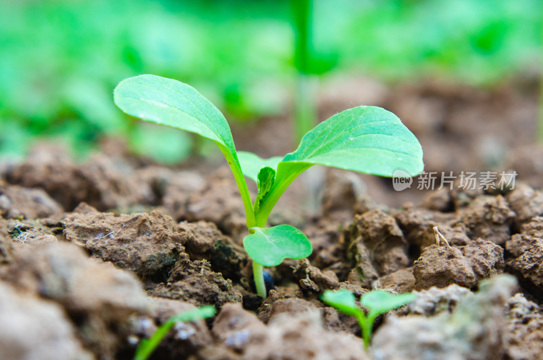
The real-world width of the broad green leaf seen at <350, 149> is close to 1.3 cm.
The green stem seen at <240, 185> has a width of 0.2 cm.
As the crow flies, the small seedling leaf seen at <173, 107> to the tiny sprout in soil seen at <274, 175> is 3.0 cm.
